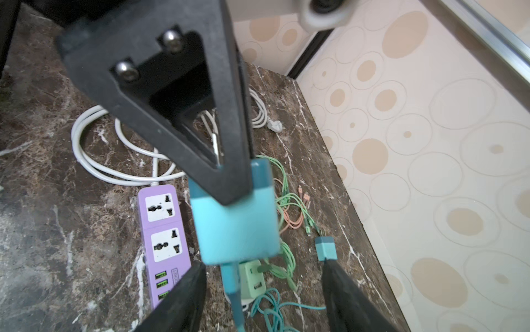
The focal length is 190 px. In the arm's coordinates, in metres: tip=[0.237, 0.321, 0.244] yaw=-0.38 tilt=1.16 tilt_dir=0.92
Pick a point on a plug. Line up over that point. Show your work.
Plug: pixel (235, 227)
Where the gripper would land: (175, 293)
Error right in the picture ≈ -0.021 m, after correcting for the viewing angle (in raw pixels, the point is right of the landing spot)
Error up in the picture ≈ 0.014 m
Picture right, in the arm's axes = (cos(yaw), sin(yaw)) = (cos(-0.38), sin(-0.38)) = (0.929, -0.371)
Picture up, in the arm's axes = (-sin(yaw), cos(yaw)) = (0.371, 0.929)
Move = error right · picture right + error up · picture up = -0.021 · (0.929, -0.371) + 0.014 · (0.371, 0.929) = (-0.014, 0.021) m
Target = tip + move = (0.237, 0.321) + (-0.014, 0.021) = (0.223, 0.342) m
Distance to move = √((-0.014)² + 0.021²) = 0.025 m
Already lined up (within 0.02 m)? 0.025 ≥ 0.02, so no
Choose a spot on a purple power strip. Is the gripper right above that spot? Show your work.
Purple power strip: pixel (163, 230)
Where the gripper would land: (175, 293)
Error right in the picture ≈ -0.038 m
Error up in the picture ≈ 0.066 m
Picture right, in the arm's axes = (cos(yaw), sin(yaw)) = (cos(-0.38), sin(-0.38)) = (0.929, -0.371)
Picture up, in the arm's axes = (-sin(yaw), cos(yaw)) = (0.371, 0.929)
Move = error right · picture right + error up · picture up = -0.038 · (0.929, -0.371) + 0.066 · (0.371, 0.929) = (-0.011, 0.075) m
Target = tip + move = (0.237, 0.321) + (-0.011, 0.075) = (0.226, 0.396) m
Distance to move = √((-0.011)² + 0.075²) = 0.076 m
Lined up (within 0.02 m)? 0.076 ≥ 0.02, so no
